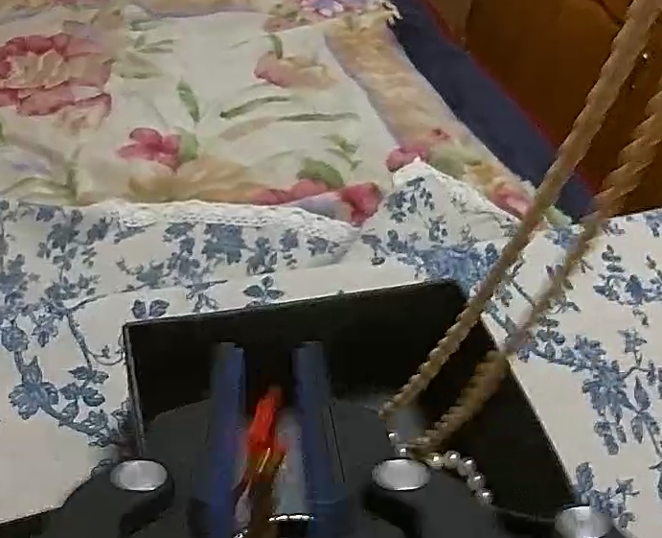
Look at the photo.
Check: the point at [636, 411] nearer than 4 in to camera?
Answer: No
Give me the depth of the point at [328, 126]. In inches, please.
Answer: About 36 in
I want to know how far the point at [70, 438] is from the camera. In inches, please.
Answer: About 8 in
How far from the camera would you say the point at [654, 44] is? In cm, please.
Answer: About 123 cm
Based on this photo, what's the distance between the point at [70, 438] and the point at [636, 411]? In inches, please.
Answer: About 11 in
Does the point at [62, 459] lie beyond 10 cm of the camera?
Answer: Yes
